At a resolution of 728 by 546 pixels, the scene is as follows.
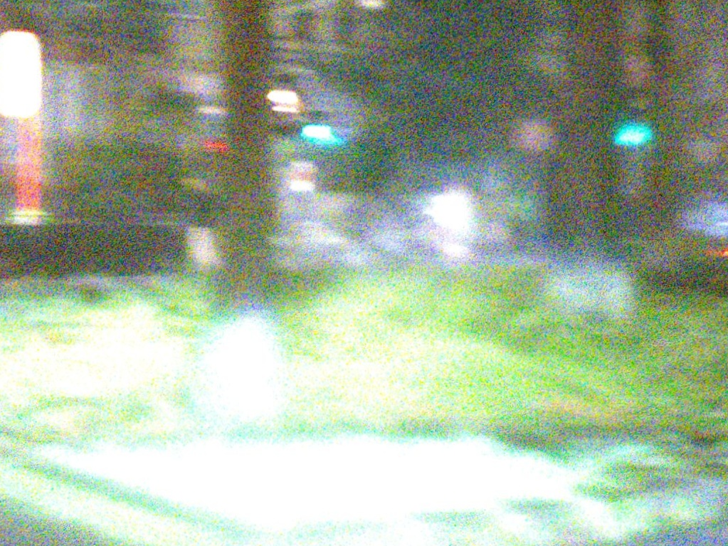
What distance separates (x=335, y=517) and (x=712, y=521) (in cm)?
213

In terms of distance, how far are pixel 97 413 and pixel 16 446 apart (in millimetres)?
1163

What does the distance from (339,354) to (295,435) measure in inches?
70.6

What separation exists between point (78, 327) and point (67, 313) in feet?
1.71

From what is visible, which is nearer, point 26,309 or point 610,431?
point 610,431

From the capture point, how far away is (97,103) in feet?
214

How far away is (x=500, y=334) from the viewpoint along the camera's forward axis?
16711 mm

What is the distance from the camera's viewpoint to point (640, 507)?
10.7 m

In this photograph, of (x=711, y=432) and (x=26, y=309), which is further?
(x=26, y=309)

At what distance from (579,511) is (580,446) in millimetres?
2549

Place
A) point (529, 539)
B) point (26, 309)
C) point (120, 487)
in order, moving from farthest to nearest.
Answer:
point (26, 309)
point (120, 487)
point (529, 539)

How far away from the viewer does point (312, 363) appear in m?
13.9

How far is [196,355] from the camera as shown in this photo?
13.7 m

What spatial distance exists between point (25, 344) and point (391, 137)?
5783 centimetres

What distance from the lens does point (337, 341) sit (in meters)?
15.6

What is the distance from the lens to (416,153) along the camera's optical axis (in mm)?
69453

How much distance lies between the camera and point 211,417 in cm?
1274

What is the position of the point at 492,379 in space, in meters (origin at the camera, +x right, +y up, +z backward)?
(0.73, -0.61, -14.07)

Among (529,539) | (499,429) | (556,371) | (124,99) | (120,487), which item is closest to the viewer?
(529,539)

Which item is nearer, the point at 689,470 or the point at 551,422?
the point at 689,470

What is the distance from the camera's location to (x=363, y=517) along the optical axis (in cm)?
981

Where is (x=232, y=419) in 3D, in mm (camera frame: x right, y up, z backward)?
(-684, -759, -12678)

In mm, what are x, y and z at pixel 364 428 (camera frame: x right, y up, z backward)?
(5, -812, -12829)
